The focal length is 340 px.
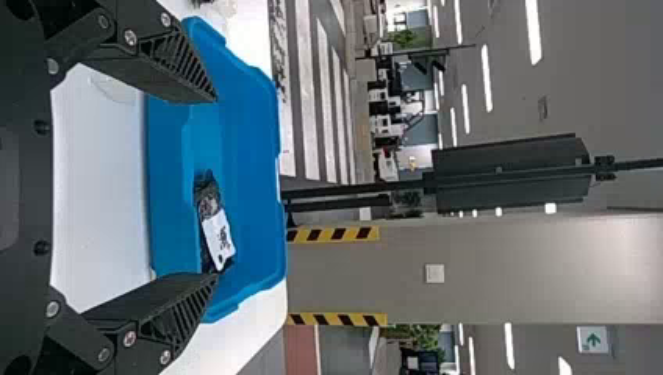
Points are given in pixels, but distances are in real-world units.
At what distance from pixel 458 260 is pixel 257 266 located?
209.7cm

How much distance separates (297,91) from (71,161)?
10.791 ft

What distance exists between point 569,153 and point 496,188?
371 mm

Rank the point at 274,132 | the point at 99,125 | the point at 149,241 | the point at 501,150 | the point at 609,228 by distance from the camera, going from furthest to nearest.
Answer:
the point at 609,228 > the point at 501,150 > the point at 274,132 > the point at 149,241 > the point at 99,125

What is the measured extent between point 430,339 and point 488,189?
7850mm

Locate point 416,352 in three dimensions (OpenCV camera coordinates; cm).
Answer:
(200.4, 418.1, 847.2)

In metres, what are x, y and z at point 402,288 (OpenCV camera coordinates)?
(0.471, 0.733, 2.424)

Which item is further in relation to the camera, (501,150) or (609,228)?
(609,228)

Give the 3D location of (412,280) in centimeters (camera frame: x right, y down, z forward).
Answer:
(53.5, 67.4, 241.3)

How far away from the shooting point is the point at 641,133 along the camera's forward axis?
2.48 m

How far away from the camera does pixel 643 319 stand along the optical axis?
210.6 cm

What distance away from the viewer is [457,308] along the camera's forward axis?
234.1cm

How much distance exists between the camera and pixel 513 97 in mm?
5105

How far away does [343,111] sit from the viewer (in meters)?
5.89

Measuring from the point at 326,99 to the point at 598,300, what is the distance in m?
3.65

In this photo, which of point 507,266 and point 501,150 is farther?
point 507,266

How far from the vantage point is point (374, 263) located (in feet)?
8.11

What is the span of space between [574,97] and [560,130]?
431mm

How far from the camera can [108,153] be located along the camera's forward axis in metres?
0.33

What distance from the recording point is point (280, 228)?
0.55 metres

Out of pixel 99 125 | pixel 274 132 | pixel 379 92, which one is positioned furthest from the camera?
pixel 379 92

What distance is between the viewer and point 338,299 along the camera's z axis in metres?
2.51

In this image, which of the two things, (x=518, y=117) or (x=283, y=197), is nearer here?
(x=283, y=197)
